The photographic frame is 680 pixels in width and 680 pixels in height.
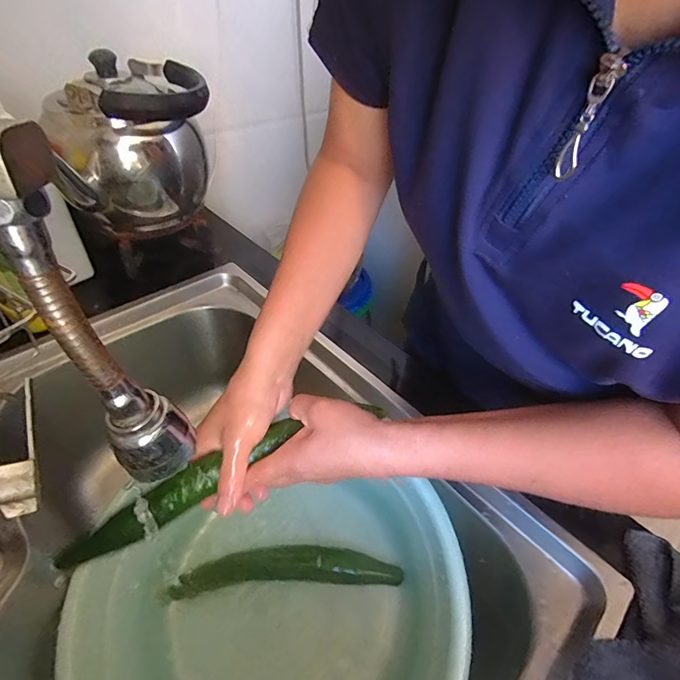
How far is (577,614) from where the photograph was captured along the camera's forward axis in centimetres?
34.1

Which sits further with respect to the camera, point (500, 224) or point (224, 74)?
point (224, 74)

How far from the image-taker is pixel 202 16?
686mm

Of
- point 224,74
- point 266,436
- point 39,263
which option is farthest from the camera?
point 224,74

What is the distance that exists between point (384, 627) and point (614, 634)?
0.235 m

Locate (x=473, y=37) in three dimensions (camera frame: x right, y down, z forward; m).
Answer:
(0.061, -0.139, 0.186)

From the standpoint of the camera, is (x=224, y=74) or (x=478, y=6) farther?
(x=224, y=74)

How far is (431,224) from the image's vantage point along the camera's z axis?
0.265 meters

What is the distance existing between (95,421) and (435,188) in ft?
1.861

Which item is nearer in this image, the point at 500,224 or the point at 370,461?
the point at 500,224

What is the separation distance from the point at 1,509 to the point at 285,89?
2.855 ft

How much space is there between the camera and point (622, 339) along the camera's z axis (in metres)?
0.198

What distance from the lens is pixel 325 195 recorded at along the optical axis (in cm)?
35.5

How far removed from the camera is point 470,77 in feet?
0.641

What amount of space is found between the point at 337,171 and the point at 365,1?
0.133 meters

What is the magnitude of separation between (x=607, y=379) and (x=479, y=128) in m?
0.162

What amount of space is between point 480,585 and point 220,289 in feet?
1.650

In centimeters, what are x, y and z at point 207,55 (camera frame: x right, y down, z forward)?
(-23.6, -50.8, 72.4)

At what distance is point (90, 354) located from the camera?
172 mm

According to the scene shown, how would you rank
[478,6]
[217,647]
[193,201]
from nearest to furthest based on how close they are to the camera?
[478,6] → [217,647] → [193,201]

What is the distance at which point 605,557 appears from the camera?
0.374m

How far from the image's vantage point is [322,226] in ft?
1.171

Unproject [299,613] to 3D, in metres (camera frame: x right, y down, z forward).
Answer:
(-0.047, 0.320, 0.474)
